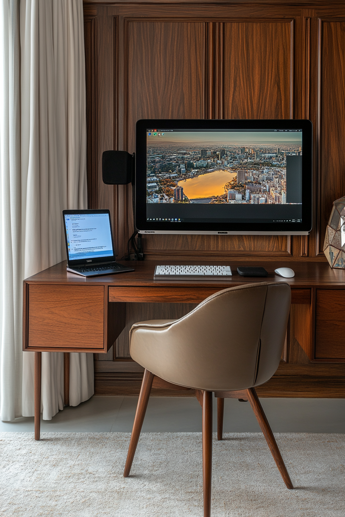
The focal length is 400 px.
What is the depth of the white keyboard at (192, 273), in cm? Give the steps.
Edges: (154, 272), (231, 272)
Real span ≈ 36.5 cm
Apparent span = 231 − 154 = 77 px
Depth = focal length × real span / apparent span = 400 × 36.5 / 77 = 189.6 cm
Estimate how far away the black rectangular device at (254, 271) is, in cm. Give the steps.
Edges: (237, 271), (267, 272)
Real span ≈ 14.4 cm
Apparent span = √((267 − 237)² + (272 − 271)²) = 30 px
Depth = focal length × real span / apparent span = 400 × 14.4 / 30 = 192.0 cm
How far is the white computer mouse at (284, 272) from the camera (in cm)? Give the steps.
Edges: (274, 271), (294, 273)
Real span ≈ 9.4 cm
Apparent span = √((294 − 274)² + (273 − 271)²) = 20 px
Depth = focal length × real span / apparent span = 400 × 9.4 / 20 = 188.0 cm
